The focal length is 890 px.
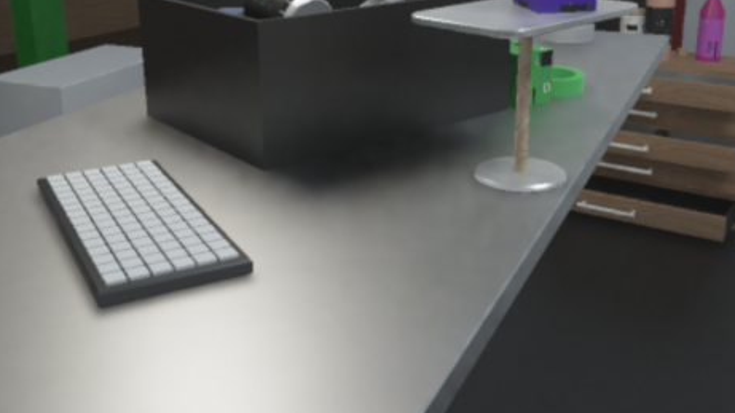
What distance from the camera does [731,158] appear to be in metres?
2.345

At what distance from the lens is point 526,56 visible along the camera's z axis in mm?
922

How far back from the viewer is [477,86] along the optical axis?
3.874ft

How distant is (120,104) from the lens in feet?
4.188

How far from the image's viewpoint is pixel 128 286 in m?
0.712

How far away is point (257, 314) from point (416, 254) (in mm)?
169

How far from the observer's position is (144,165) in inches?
38.37

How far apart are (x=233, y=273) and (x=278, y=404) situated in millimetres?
188

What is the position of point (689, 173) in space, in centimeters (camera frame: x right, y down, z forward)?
(89.0, -9.4, 247.8)

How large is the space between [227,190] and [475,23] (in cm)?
31.8

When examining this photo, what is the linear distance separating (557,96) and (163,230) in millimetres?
698

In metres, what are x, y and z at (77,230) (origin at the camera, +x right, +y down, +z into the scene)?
(-0.263, 0.022, 0.808)

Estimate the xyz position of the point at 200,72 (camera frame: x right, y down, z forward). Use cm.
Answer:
(-20.3, -16.2, 106.7)

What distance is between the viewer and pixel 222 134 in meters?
1.058

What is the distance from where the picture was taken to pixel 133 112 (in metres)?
1.236

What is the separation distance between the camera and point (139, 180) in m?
0.928
